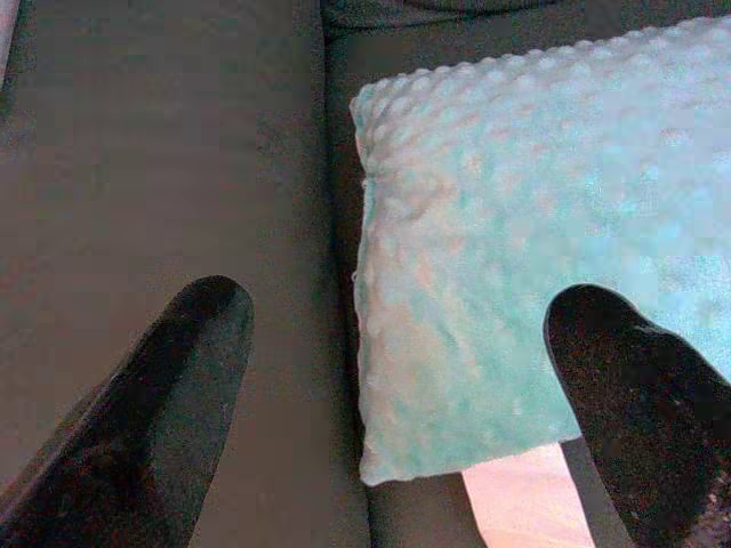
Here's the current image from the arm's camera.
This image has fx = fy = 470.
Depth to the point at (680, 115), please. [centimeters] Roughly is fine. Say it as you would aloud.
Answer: Twenty-two centimetres.
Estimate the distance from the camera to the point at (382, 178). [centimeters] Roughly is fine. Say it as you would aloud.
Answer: Twenty-eight centimetres.
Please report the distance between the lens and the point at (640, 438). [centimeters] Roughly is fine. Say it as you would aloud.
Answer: Seven centimetres.
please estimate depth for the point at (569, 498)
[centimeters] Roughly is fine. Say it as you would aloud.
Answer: Twenty-one centimetres.
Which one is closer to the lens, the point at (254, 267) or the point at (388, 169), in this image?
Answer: The point at (254, 267).
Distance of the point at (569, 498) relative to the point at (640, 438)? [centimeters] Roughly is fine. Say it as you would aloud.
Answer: Seventeen centimetres.
